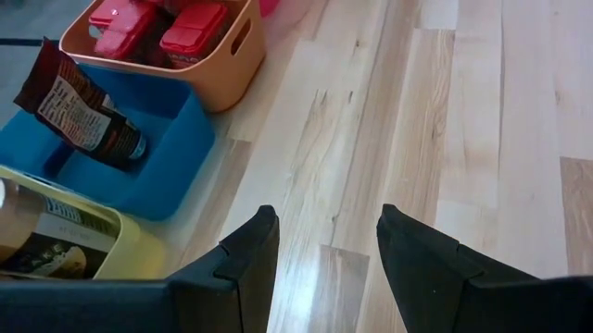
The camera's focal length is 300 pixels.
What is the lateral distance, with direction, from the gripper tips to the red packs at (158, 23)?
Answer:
15.9 centimeters left, more or less.
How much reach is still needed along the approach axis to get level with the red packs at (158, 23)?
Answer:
Approximately 25.0 centimeters.
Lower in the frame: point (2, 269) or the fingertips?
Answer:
In the frame, point (2, 269) appears lower than the fingertips.
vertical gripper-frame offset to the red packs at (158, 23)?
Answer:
9.3 centimeters up relative to the gripper axis.
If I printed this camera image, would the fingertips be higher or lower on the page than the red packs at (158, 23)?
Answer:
In the camera image, the fingertips appear lower than the red packs at (158, 23).
